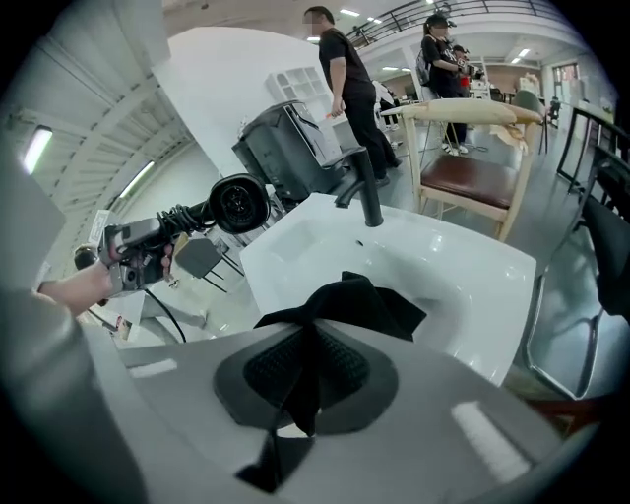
**Question:** From where this photo was taken, how far away is the point at (282,305) in feet? Roughly is fine. Format: JSON
**Answer:** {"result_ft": 1}

**Question:** Is it the point at (332,259) or the point at (283,182) that's farther from the camera? Format: JSON
**Answer:** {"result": "point at (283,182)"}

**Question:** Estimate the camera's range to the point at (298,158). [feet] Roughly is fine. Format: JSON
**Answer:** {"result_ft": 5}

**Question:** Kindly provide the distance between the point at (232,138) and the point at (432,238). [feet] Roughly is fine. Format: JSON
**Answer:** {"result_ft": 7}

**Question:** Is the point at (283,157) at less than 10 ft from the camera? Format: JSON
**Answer:** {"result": true}

**Question:** Quick one: depth of the point at (232,138) in feet? Roughly is fine. Format: JSON
**Answer:** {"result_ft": 5}

